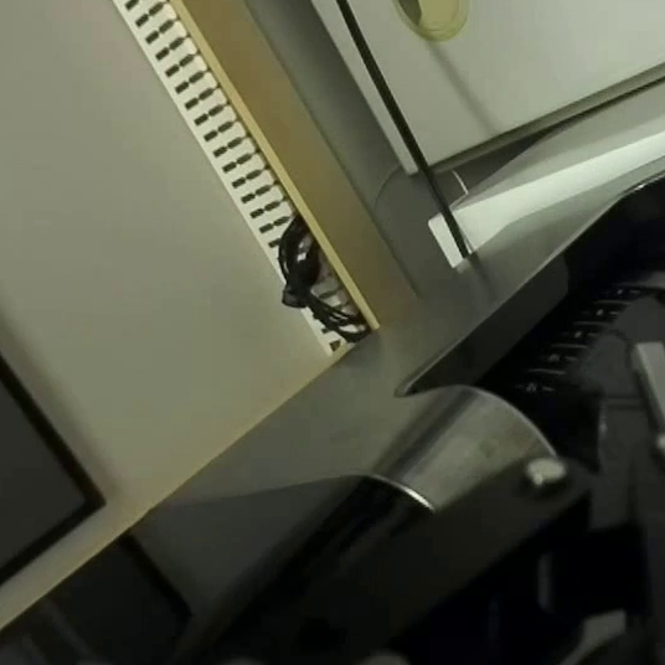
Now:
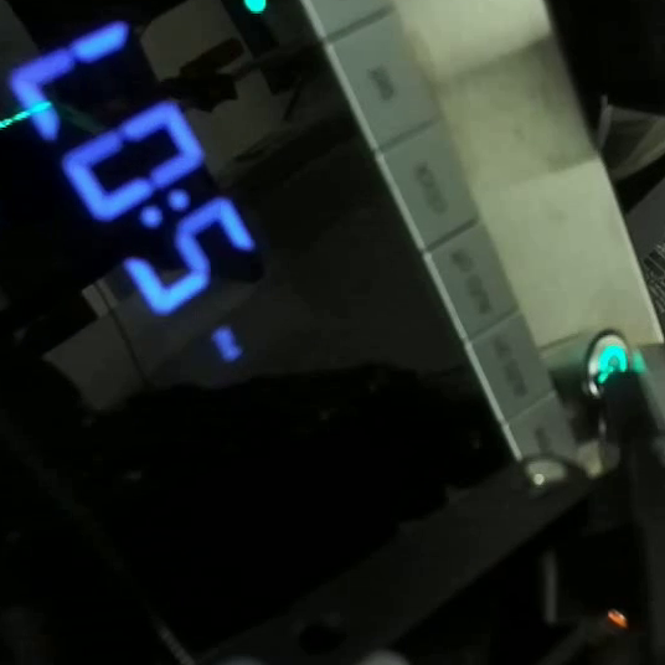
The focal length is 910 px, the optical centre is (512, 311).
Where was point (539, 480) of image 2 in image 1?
on the gripper
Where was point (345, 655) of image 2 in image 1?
on the gripper
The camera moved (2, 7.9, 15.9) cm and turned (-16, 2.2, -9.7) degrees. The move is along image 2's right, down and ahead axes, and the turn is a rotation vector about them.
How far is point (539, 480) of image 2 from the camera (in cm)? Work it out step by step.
Match in image 1: it moves with the camera, so can't triangulate
Depth by eye ≈ 11.8 cm
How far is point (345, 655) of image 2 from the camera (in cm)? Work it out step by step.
Match in image 1: it moves with the camera, so can't triangulate
Depth by eye ≈ 8.8 cm
